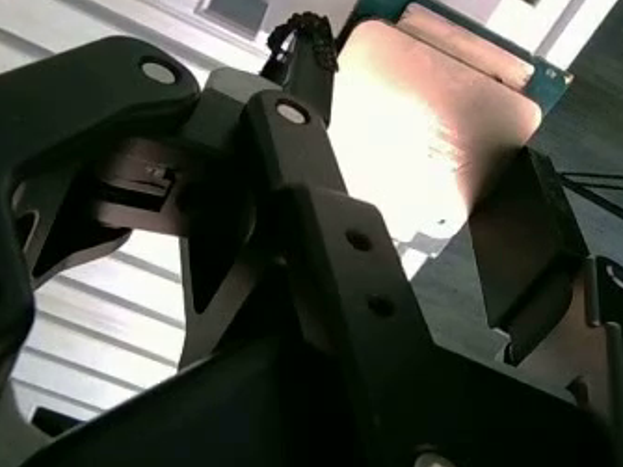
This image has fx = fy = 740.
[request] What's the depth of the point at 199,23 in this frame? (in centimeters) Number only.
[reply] 40.2
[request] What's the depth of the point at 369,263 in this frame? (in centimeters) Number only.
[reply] 8.6
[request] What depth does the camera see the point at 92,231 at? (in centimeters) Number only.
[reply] 10.9
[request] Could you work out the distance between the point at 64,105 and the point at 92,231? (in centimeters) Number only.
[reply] 2.2
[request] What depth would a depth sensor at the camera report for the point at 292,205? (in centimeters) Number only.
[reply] 9.2
